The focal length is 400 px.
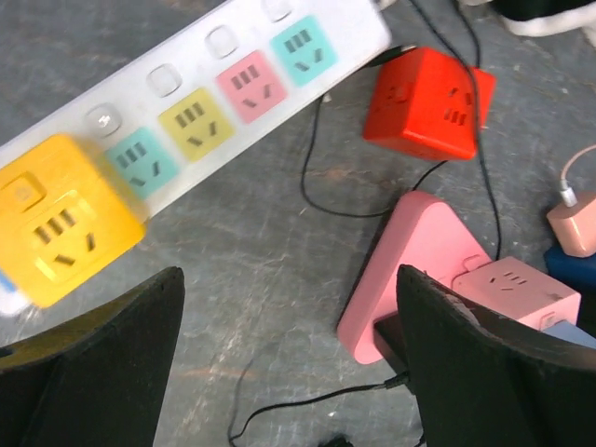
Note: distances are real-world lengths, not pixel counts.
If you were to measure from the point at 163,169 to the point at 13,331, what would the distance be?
145 millimetres

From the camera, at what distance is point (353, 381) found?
339 mm

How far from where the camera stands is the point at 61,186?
17.3 cm

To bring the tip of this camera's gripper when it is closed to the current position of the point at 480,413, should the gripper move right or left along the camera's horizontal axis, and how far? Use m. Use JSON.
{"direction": "right", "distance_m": 0.041}

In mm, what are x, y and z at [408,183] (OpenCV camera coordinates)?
(90, -32, 329)

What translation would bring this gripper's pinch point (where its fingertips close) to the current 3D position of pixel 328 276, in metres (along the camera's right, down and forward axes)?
(0.027, 0.022, 0.168)

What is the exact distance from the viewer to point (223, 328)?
0.297 m

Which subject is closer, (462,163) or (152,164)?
(152,164)

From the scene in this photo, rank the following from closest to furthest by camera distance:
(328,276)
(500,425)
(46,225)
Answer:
(500,425)
(46,225)
(328,276)

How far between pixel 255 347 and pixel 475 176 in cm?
23.3

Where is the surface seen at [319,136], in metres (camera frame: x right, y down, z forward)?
(0.016, -0.065, 0.300)

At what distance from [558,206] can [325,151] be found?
22.5 centimetres

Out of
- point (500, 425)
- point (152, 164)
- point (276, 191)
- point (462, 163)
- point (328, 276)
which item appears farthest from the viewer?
point (462, 163)

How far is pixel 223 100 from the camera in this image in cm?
24.6

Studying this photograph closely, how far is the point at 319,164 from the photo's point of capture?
0.303 m

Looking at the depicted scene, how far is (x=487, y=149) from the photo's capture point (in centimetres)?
34.8

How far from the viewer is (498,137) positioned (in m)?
0.349

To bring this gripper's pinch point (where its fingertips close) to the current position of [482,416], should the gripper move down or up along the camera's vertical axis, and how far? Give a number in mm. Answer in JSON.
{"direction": "down", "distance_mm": 20}

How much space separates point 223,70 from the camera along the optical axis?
0.798ft

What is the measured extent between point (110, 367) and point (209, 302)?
0.207 meters

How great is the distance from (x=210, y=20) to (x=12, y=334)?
234 millimetres

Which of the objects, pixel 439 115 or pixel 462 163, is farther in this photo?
pixel 462 163

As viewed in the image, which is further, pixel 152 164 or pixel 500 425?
pixel 152 164

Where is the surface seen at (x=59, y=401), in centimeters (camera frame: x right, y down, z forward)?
(-4.1, 3.1, 6.8)

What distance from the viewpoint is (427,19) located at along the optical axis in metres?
0.313

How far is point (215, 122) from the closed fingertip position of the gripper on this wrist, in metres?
0.135

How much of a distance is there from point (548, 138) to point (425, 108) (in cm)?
18.6
